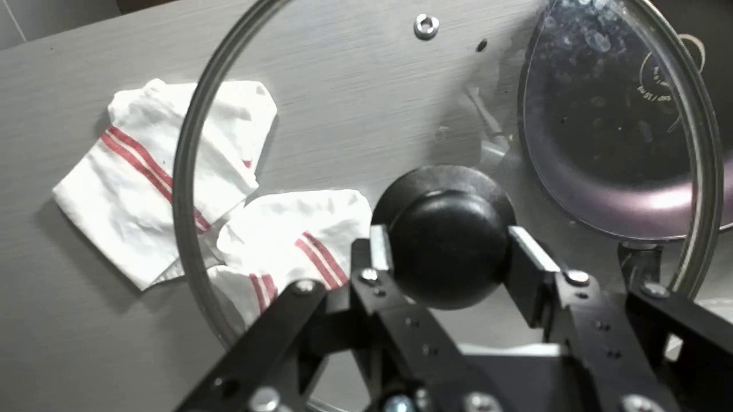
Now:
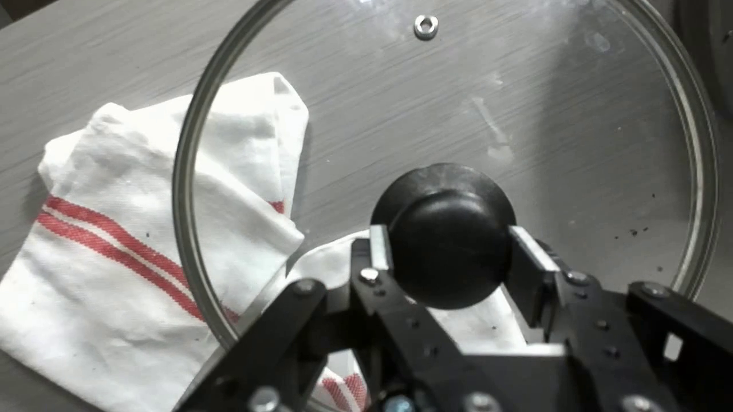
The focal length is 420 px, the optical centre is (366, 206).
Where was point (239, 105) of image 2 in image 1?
[230, 97]
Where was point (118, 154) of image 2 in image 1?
[156, 110]
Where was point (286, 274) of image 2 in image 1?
[244, 206]
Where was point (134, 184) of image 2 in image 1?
[162, 130]
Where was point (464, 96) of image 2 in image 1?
[380, 120]
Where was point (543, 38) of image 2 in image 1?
[437, 95]
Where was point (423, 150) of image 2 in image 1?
[348, 149]
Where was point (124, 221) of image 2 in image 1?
[151, 151]
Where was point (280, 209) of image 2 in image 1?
[248, 166]
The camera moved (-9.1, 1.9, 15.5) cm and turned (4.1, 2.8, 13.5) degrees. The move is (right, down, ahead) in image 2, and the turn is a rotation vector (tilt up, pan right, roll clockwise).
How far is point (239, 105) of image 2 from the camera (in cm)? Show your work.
Match in image 1: (230, 97)
Lens distortion: small
Corrected for the turn = (230, 97) rotated by (-4.1, -2.8, -13.5) degrees = (191, 164)
Parallax in y = 164 - 105 = 59 px
Pixels from centre = 164 - 206 = -42 px
Depth = (focal length * move down - pixels from centre * move ahead) / parallax = (420 * 1.9 - (-42) * 15.5) / 59 = (798 - (-651)) / 59 = 1449 / 59 = 24.6 cm
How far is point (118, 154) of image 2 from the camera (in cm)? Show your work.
Match in image 1: (156, 110)
Lens distortion: small
Corrected for the turn = (156, 110) rotated by (-4.1, -2.8, -13.5) degrees = (118, 193)
Parallax in y = 193 - 154 = 39 px
Pixels from centre = 193 - 206 = -13 px
Depth = (focal length * move down - pixels from centre * move ahead) / parallax = (420 * 1.9 - (-13) * 15.5) / 39 = (798 - (-201.5)) / 39 = 999.5 / 39 = 25.6 cm
